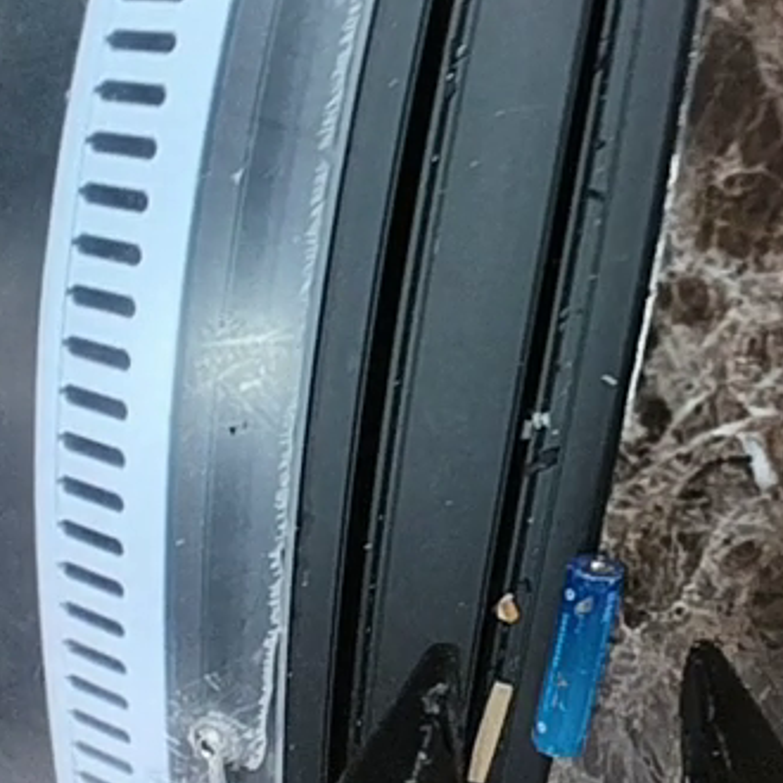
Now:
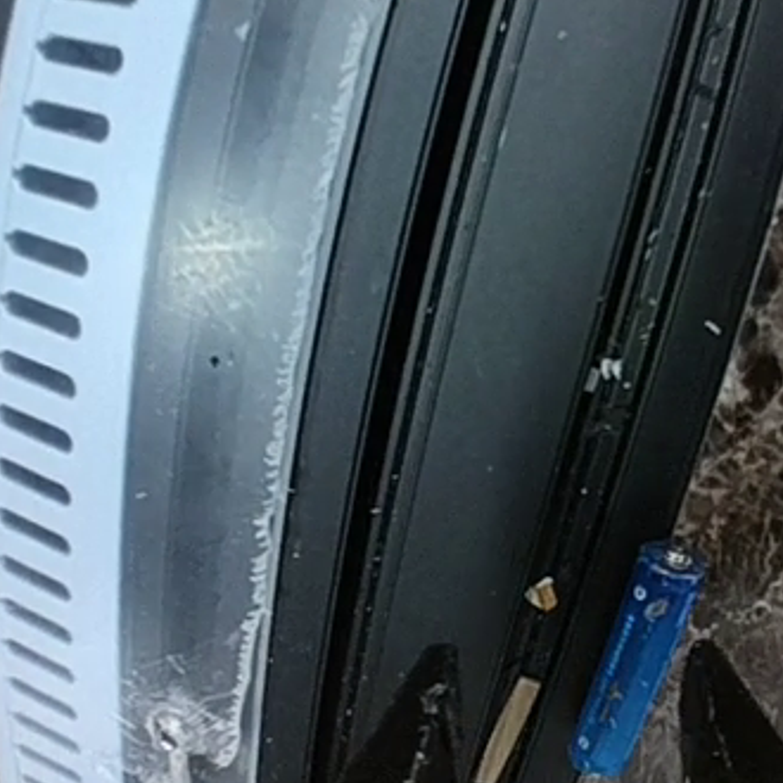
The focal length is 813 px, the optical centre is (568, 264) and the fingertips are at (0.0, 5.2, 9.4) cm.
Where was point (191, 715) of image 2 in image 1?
[225, 726]
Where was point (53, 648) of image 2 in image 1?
[110, 680]
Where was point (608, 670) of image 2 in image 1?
[554, 662]
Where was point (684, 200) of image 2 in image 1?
[586, 282]
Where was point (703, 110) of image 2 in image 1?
[596, 209]
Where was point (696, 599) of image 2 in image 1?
[620, 600]
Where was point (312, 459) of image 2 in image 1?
[312, 503]
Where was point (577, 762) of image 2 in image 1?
[541, 747]
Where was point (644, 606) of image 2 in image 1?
[574, 605]
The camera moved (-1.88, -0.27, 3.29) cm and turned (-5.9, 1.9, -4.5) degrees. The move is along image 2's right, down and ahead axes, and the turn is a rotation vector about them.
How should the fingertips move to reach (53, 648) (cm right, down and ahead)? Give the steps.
Match in image 1: (110, 680)
Lens distortion: large, but it mostly cancels out here
Corrected for the turn = (110, 680) rotated by (5.9, -1.9, 4.5) degrees = (67, 550)
Parallax in y = 550 − 648 = -98 px
Pixels from centre = 550 − 264 = 286 px
Depth = (focal length × move down − pixels from centre × move ahead) / parallax = (813 × (-0.27) − 286 × 3.29) / (-98) = (-219.51 − 940.94) / (-98) = -1160.45 / (-98) = 11.8 cm
Right of the camera ≈ -9.5 cm
Down from the camera ≈ 7.1 cm
From the fingertips = (right, down, depth) − fingertips = (-9.5, 7.1, 11.8) − (0.0, 5.2, 9.4) = (-9.5, 1.9, 2.4) cm
Between the fingers? no
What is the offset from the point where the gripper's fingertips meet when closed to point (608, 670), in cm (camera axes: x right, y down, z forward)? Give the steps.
Match in image 1: (554, 662)
Lens distortion: large, but it mostly cancels out here
Corrected for the turn = (554, 662) rotated by (5.9, -1.9, 4.5) degrees = (501, 560)
Parallax in y = 560 − 670 = -110 px
Pixels from centre = 560 − 264 = 296 px
Depth = (focal length × move down − pixels from centre × move ahead) / parallax = (813 × (-0.27) − 296 × 3.29) / (-110) = (-219.51 − 973.84) / (-110) = -1193.35 / (-110) = 10.8 cm
Right of the camera ≈ 0.6 cm
Down from the camera ≈ 5.9 cm
From the fingertips = (right, down, depth) − fingertips = (0.6, 5.9, 10.8) − (0.0, 5.2, 9.4) = (0.6, 0.7, 1.4) cm
Between the fingers? maybe
